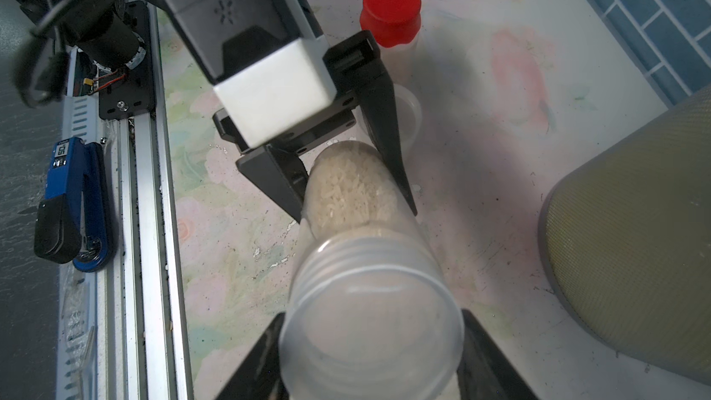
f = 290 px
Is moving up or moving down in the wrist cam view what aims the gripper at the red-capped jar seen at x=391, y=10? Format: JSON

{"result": "up"}

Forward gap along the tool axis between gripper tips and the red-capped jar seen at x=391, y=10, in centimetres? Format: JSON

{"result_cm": 29.2}

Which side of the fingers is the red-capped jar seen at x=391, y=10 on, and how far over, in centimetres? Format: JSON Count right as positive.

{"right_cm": 2.6}

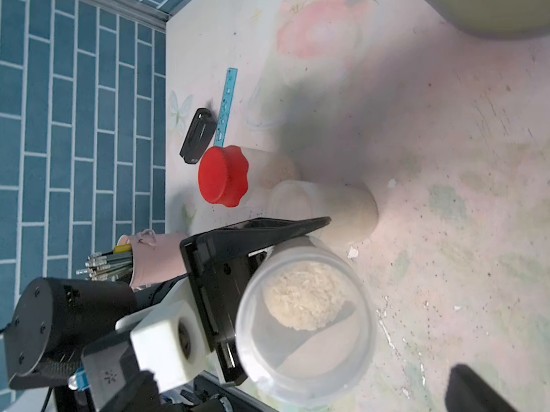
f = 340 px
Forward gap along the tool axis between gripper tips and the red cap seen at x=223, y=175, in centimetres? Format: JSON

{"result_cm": 29.8}

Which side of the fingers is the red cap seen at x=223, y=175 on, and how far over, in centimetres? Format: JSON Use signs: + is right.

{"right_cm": -8.7}

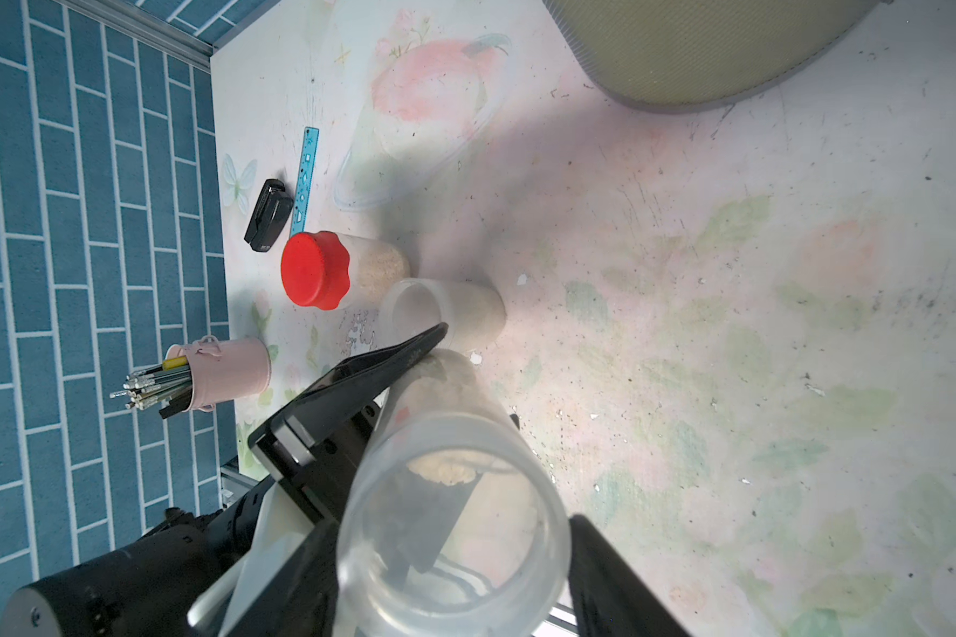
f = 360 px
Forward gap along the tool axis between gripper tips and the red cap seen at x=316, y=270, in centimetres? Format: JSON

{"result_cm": 25.5}

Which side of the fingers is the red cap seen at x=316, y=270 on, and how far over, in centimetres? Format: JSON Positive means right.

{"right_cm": -11.8}

